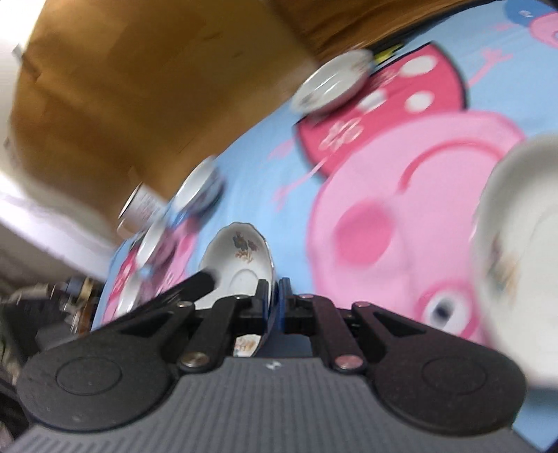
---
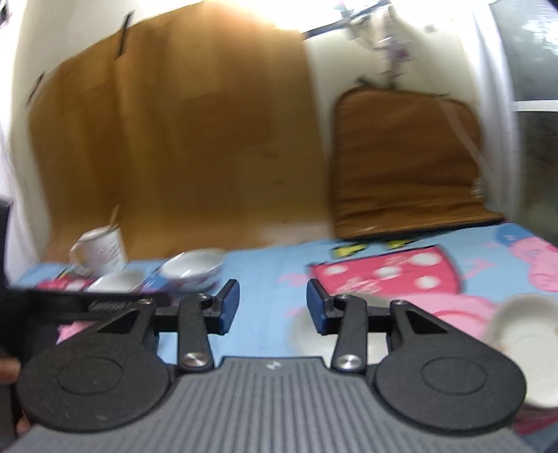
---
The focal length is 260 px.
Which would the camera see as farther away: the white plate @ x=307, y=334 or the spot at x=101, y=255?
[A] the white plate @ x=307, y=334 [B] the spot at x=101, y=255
B
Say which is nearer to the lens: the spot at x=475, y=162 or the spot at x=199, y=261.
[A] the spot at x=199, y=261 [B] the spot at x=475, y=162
A
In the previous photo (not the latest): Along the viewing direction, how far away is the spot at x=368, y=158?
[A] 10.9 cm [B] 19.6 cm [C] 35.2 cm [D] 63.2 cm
B
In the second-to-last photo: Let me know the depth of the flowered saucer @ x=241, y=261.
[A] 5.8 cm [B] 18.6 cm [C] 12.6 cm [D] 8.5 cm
B
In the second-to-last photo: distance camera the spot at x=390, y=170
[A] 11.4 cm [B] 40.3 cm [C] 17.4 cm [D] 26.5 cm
C
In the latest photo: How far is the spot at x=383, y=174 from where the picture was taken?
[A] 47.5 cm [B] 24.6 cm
A
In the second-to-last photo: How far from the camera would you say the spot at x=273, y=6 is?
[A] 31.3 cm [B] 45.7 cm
A
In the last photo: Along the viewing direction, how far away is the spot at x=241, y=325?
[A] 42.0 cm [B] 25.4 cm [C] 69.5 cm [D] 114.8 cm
B
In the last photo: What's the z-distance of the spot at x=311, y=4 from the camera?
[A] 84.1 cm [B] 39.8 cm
B
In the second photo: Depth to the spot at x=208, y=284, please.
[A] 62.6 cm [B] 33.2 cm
B
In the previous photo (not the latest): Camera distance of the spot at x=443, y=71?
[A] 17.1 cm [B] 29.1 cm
A
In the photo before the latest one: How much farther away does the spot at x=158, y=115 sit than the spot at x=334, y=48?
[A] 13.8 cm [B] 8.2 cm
A
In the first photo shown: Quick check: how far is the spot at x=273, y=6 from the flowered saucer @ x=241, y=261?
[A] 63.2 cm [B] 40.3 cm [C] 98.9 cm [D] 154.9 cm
B
